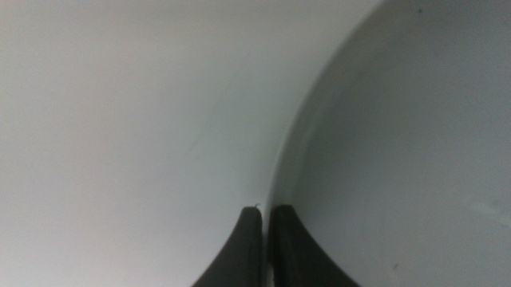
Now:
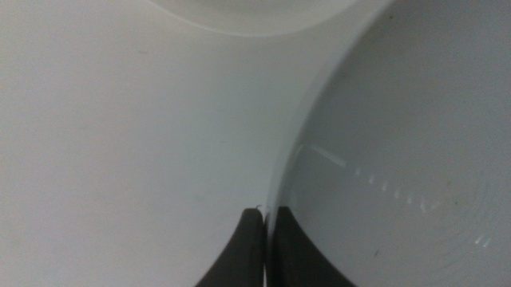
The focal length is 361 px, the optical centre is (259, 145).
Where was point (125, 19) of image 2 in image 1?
out of view
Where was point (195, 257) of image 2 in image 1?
out of view
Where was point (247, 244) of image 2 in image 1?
on the gripper
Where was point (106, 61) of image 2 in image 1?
out of view
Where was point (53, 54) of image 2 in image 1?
out of view
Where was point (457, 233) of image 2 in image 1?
out of view
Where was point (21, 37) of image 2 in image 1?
out of view
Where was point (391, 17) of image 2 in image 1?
moved
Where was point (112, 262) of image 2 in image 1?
out of view
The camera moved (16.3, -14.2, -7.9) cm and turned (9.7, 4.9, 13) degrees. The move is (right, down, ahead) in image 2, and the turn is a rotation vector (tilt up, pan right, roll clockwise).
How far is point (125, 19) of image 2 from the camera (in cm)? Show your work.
In image 1: out of view, so can't triangulate
Depth by eye ~ 19.8 cm
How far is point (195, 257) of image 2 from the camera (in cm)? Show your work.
In image 1: out of view, so can't triangulate
Depth by eye ~ 21.8 cm
